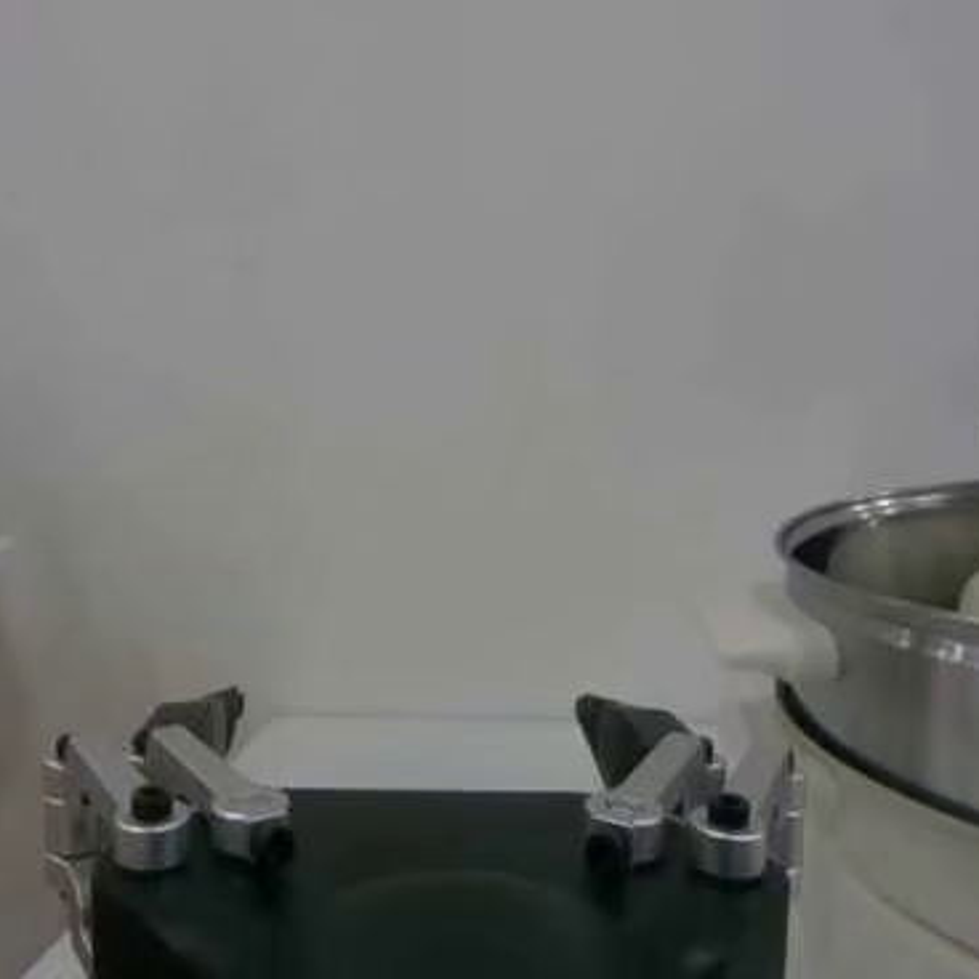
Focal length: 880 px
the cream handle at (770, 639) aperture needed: 4.2 centimetres
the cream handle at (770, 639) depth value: 37.1 centimetres
